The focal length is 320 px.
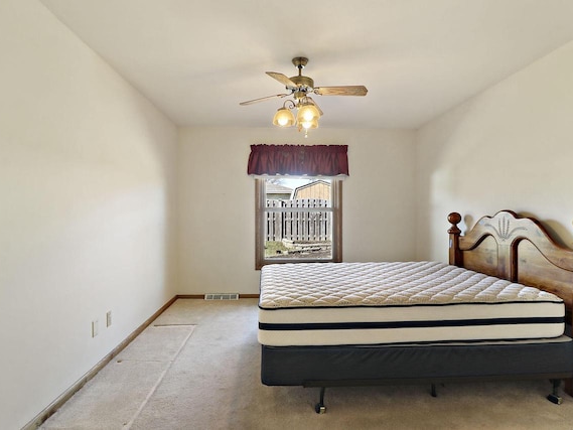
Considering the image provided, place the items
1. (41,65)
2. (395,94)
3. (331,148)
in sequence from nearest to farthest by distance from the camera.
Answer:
(41,65) < (395,94) < (331,148)

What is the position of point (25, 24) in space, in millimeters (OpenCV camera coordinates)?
(-1432, -1046, 1776)

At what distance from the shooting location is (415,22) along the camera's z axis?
2033 mm

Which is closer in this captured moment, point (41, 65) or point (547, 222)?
point (41, 65)

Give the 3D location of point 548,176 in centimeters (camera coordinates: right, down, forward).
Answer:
(201, -29, 243)

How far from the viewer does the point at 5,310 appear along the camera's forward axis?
1.64 meters

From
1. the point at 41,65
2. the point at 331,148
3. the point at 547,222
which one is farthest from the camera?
the point at 331,148

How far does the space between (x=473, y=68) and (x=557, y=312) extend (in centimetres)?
197

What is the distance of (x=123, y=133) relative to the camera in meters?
2.92

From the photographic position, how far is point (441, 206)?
13.0 feet

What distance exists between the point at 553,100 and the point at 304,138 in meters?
2.76

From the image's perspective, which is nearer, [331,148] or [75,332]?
[75,332]

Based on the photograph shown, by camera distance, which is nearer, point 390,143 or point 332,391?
point 332,391

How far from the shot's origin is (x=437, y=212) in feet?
13.3

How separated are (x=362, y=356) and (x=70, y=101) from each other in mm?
2515

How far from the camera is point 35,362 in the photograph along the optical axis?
1829mm

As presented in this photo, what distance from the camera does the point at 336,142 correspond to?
4552 mm

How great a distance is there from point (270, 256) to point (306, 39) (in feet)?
10.1

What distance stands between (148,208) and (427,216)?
3.50 metres

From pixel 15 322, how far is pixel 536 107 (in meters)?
3.80

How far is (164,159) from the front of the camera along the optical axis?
3.98 metres

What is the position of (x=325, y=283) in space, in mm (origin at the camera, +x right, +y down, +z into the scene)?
(314, 544, 2535)

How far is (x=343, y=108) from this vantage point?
3688 mm
